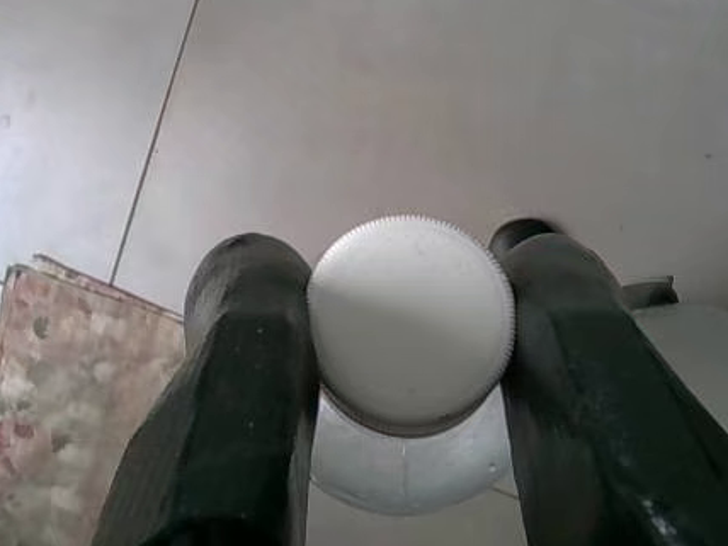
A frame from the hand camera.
Which one is farther, camera-wise: pixel (x=152, y=335) or pixel (x=358, y=259)?
a: pixel (x=152, y=335) b: pixel (x=358, y=259)
Answer: a
In the actual world, the ribbed round cap at (x=410, y=327) is how far from the patterned rug at (x=26, y=420)?
a: 18 in b: 31 in
Answer: b
In this picture, how far from the camera is pixel (x=213, y=142)?
a: 27 in b: 16 in c: 9 in d: 46 in
Answer: a
How far away from the viewer does the patterned rug at (x=26, y=420) sit?
a: 42 in b: 30 in
Answer: b
What is the distance between pixel (x=102, y=380) and pixel (x=152, y=335), measured point to point?
a: 3 in b: 1 in c: 2 in d: 5 in
Answer: a
Camera-to-ribbed round cap at (x=410, y=327) range?
a: 3 in b: 6 in
Answer: a
Is the distance from the camera to pixel (x=102, y=380) greater than the distance to pixel (x=582, y=121)?
a: No b: Yes
Answer: b
